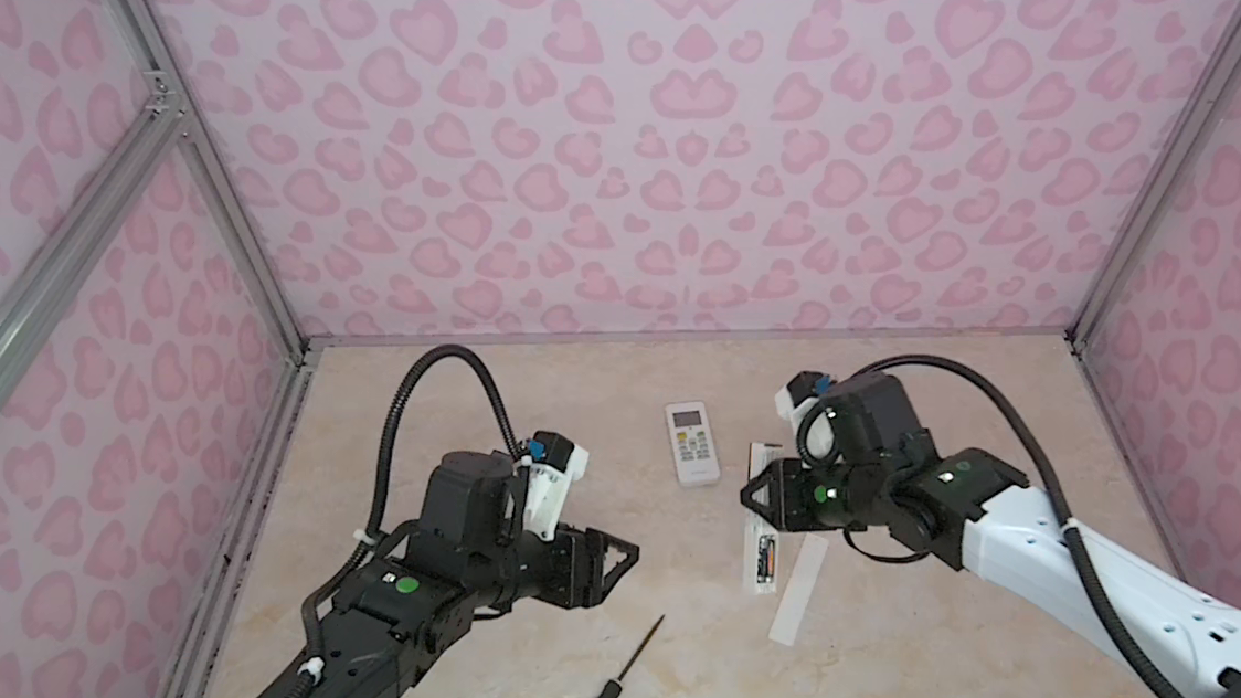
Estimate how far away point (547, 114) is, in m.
0.993
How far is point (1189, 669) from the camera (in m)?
0.459
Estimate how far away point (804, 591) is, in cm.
96.6
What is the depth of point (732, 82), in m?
0.968
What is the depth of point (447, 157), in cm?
103.5
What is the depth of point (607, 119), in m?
1.003
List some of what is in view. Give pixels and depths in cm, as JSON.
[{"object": "aluminium diagonal frame bar", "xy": [78, 230], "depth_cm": 77.5}, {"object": "white remote", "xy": [691, 434], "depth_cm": 110.0}]
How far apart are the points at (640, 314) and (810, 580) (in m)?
0.474
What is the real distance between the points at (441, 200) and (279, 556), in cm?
49.1
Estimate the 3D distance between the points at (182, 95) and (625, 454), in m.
0.672
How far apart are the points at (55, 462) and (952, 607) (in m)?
0.950
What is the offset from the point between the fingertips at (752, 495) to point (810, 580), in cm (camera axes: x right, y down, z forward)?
8.5, 11.3, 12.7
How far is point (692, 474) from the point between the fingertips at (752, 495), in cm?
22.3
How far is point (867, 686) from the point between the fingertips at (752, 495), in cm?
25.9
